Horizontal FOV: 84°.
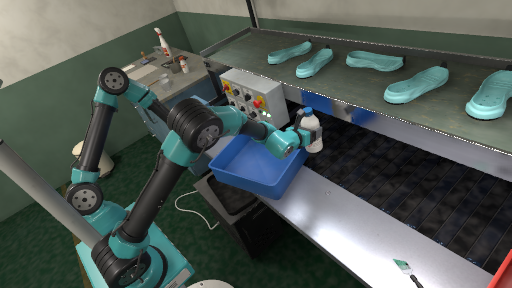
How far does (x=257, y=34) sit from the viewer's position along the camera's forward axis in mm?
1908

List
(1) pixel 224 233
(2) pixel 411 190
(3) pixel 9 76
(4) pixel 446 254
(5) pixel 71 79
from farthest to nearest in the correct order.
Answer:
(5) pixel 71 79, (3) pixel 9 76, (1) pixel 224 233, (2) pixel 411 190, (4) pixel 446 254

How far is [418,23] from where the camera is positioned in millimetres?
1251

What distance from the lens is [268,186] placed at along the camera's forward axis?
1.13 metres

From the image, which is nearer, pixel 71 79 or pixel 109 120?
pixel 109 120

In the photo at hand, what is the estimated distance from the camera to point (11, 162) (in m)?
0.74

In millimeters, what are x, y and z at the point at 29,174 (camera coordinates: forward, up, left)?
(782, -84, 622)

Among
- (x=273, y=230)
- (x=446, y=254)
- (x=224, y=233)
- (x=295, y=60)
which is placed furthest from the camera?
(x=224, y=233)

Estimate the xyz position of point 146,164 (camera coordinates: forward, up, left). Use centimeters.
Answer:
(299.1, -21.5, 114.9)

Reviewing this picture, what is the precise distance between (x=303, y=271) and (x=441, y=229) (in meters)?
0.96

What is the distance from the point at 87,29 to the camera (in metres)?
2.74

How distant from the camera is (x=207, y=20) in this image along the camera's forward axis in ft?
8.97

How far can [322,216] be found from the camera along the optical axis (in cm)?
106.4

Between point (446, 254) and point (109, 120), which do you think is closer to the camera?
point (446, 254)

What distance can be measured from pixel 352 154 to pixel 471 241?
0.54 metres

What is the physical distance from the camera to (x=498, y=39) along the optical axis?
3.480ft

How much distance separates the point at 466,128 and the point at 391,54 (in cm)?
55.0

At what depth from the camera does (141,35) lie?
304.2 centimetres

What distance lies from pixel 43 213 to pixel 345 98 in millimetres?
3107

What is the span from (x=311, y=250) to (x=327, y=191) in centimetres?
80.0

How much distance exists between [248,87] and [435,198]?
0.88 metres

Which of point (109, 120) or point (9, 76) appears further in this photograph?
point (9, 76)

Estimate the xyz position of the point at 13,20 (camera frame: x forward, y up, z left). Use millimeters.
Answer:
(2407, 1043, 2048)
